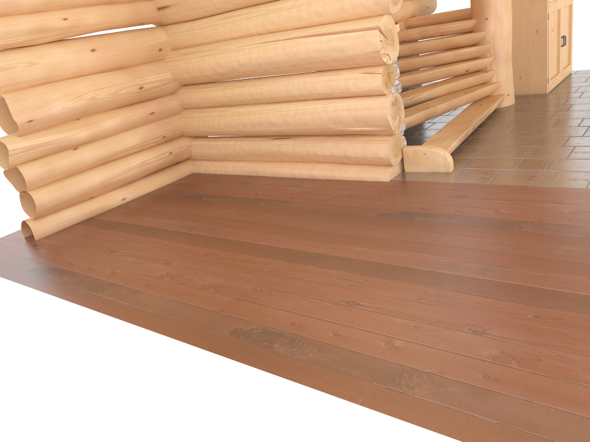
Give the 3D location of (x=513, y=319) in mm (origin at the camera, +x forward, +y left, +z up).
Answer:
(2824, -1205, -546)

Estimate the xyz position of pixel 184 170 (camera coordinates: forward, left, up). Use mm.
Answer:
(7107, 1535, 709)

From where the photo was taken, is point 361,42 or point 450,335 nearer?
point 450,335

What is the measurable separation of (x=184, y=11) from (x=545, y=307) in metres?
5.40

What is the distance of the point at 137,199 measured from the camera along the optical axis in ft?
21.1

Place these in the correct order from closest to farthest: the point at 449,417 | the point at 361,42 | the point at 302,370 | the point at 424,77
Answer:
1. the point at 449,417
2. the point at 302,370
3. the point at 361,42
4. the point at 424,77

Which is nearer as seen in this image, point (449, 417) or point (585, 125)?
point (449, 417)

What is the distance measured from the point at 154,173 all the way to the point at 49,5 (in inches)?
90.1

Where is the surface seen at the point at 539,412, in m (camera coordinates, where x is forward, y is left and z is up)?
(2.20, -1.05, -0.82)

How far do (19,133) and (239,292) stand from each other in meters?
3.28

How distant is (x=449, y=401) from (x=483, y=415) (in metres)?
0.16

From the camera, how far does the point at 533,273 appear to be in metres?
3.23

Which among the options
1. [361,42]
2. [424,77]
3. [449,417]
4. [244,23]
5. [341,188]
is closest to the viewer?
[449,417]

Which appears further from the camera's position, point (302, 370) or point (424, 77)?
point (424, 77)

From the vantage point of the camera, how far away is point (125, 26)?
248 inches

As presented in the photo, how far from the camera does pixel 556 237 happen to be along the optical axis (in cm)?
360

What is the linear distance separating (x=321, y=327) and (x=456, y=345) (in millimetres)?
784

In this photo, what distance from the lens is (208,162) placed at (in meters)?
7.08

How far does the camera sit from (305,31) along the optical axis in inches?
211

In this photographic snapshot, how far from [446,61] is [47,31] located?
17.1ft

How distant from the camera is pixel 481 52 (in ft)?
24.3

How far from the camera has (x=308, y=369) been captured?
2.74 m

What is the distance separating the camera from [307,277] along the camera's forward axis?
12.2ft
